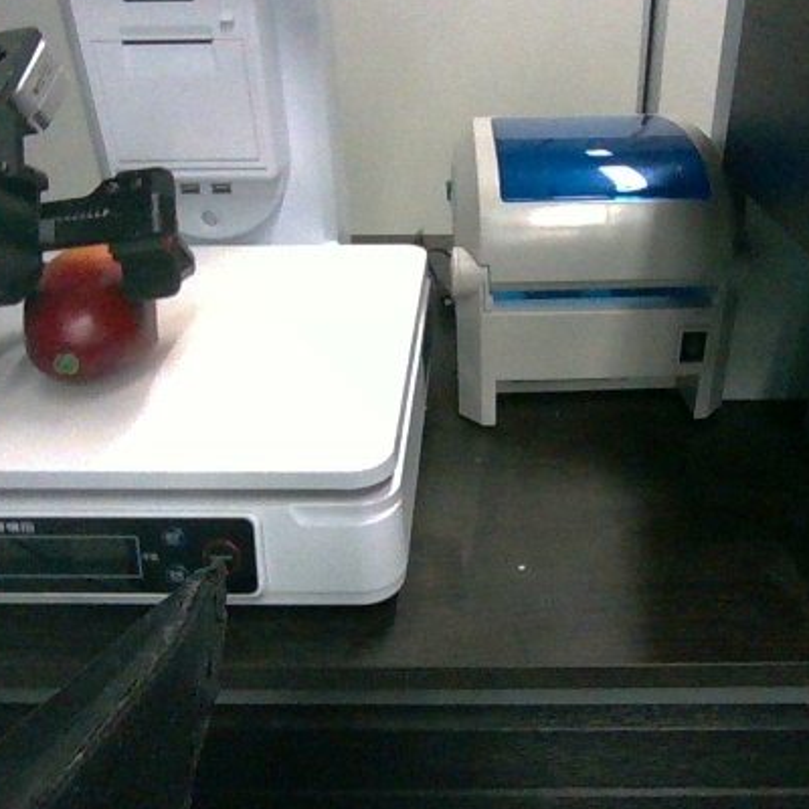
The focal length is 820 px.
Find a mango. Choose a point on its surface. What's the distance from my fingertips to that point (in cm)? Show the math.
Where the fingertips would meet: at (543, 589), depth: about 10.1 cm
Mango: at (85, 322), depth: about 37.0 cm
Ahead = object depth - fingertip depth = 37.0 - 10.1 = 26.9 cm
Right of the fingertips: about -18.4 cm
Down from the fingertips: about -6.1 cm
Total distance = sqrt(ahead^2 + right^2 + down^2) = sqrt(26.9^2 + (-18.4)^2 + (-6.1)^2) = 33.2 cm
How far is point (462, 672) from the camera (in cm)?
36.6
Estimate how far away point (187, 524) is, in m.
0.347
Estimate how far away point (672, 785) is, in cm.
40.3
